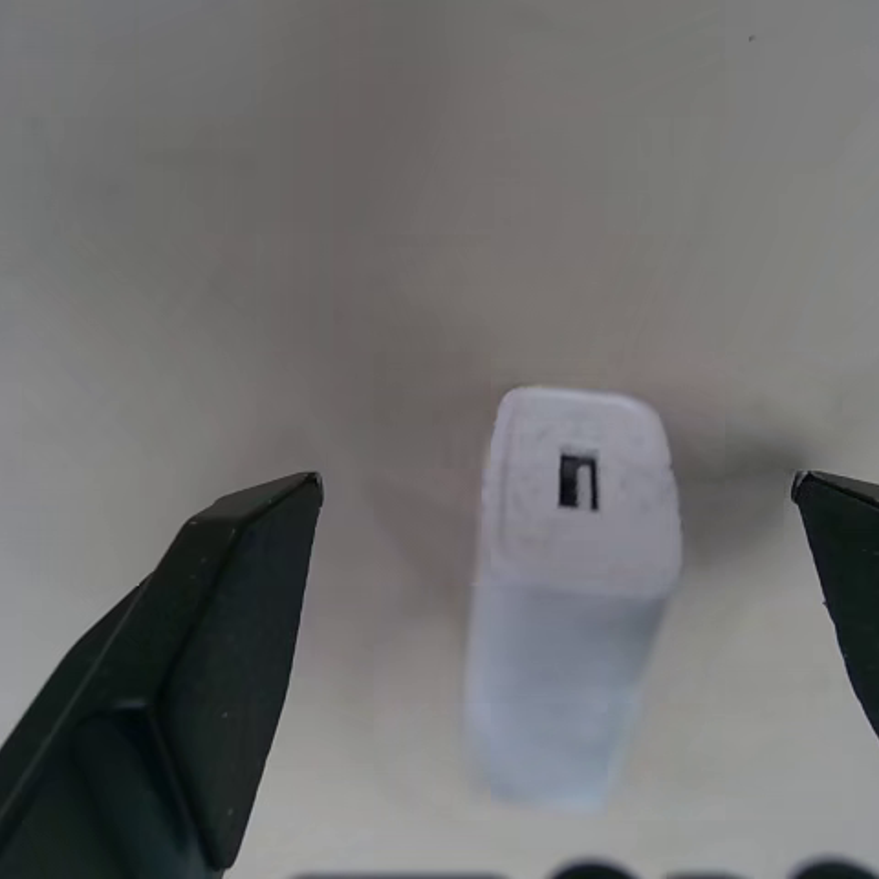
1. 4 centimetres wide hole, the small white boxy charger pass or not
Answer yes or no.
yes
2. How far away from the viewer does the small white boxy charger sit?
about 8.4 centimetres
